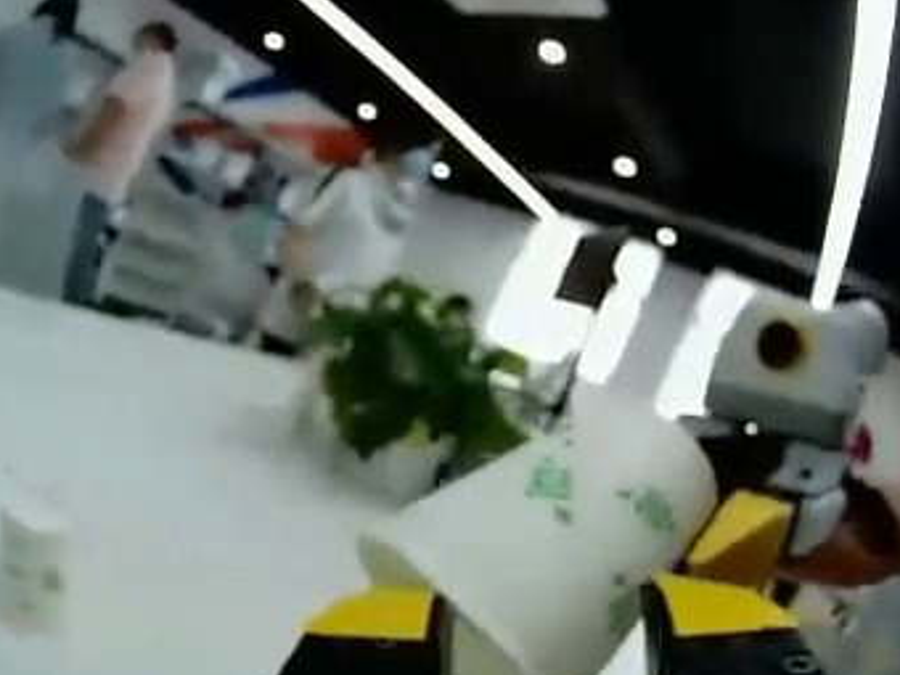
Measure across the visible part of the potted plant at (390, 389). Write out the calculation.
Physical size ≈ 26.4 cm
Edge pixels: (328, 420), (486, 344)
Size in the image = √((486 - 328)² + (420 - 344)²) = 175 px
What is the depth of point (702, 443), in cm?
24.8
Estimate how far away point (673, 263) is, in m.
5.86
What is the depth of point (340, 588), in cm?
50.8
